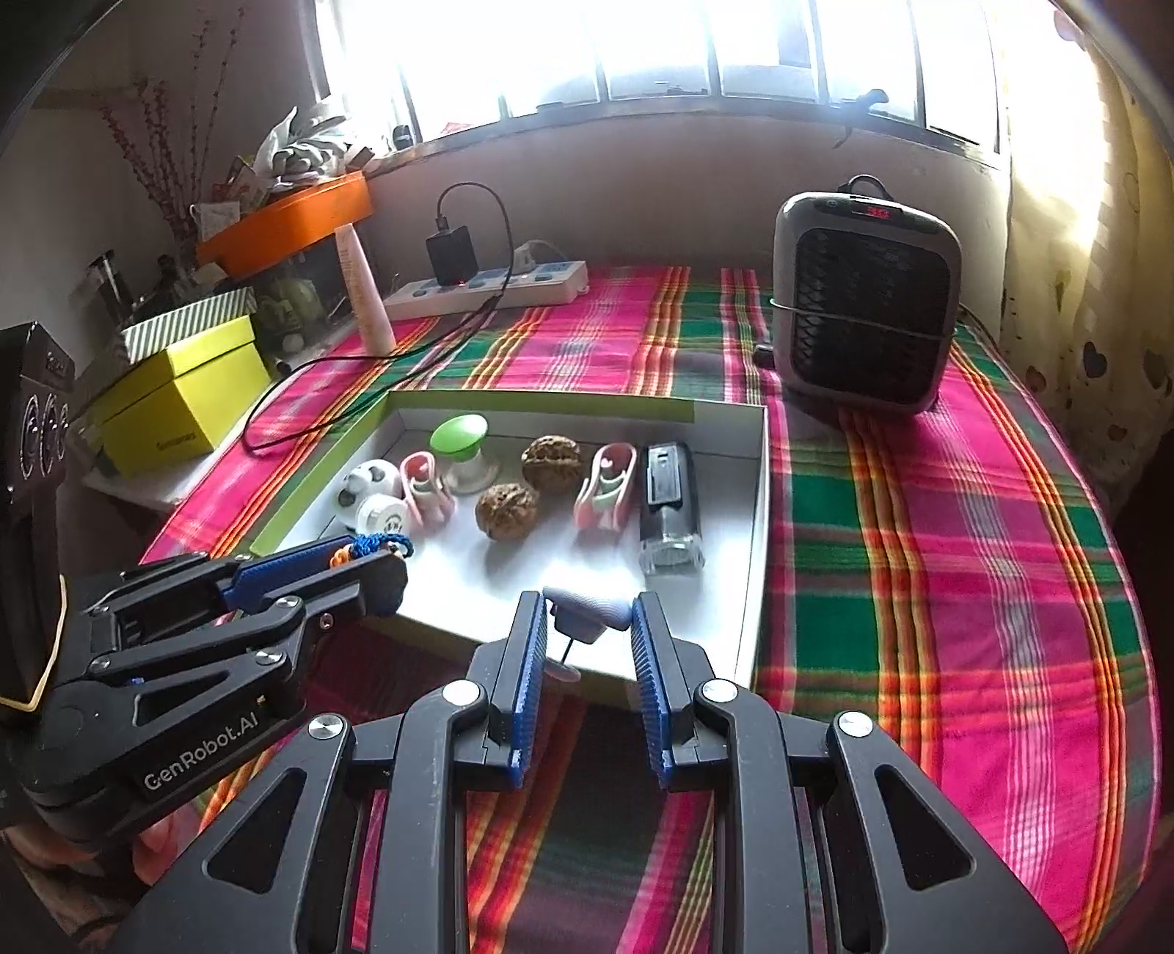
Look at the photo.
Horizontal move in the image needed to bring the yellow box at (218, 376) to the pink clip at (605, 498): right.
the pink clip is the destination; in depth from the camera, the yellow box at (218, 376) goes closer
